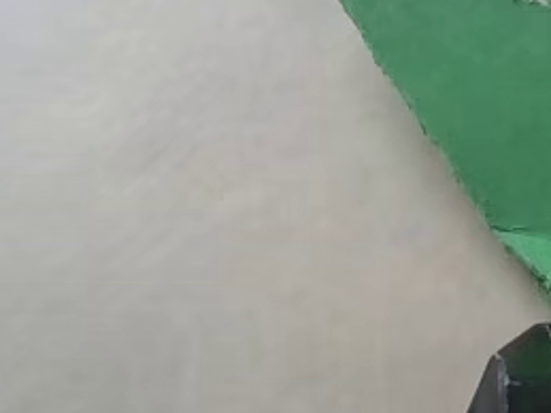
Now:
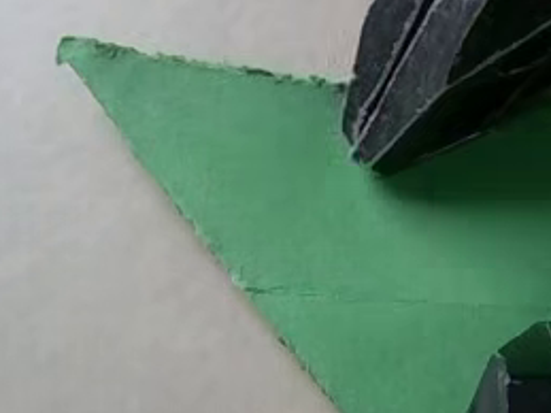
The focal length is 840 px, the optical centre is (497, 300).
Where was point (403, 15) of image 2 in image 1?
moved
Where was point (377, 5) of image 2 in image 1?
moved
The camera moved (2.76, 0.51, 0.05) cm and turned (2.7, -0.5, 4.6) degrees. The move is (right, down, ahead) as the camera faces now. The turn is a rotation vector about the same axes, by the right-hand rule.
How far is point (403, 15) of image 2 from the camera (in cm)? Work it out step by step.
Match in image 1: it moved, so can't triangulate
Depth by eye ≈ 10.2 cm
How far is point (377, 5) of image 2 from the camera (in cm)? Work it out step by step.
Match in image 1: it moved, so can't triangulate
Depth by eye ≈ 10.6 cm
